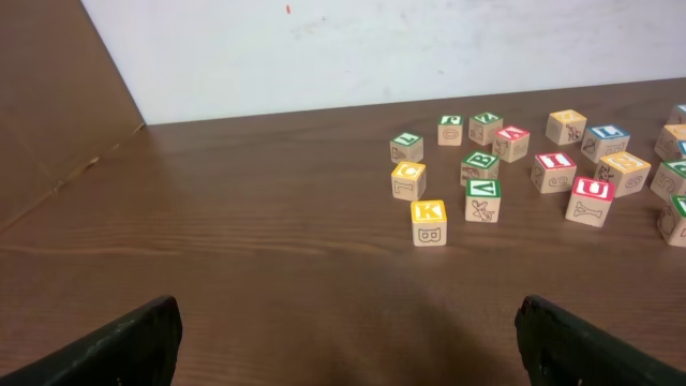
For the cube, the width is 0.04 m.
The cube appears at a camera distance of 0.39 m.
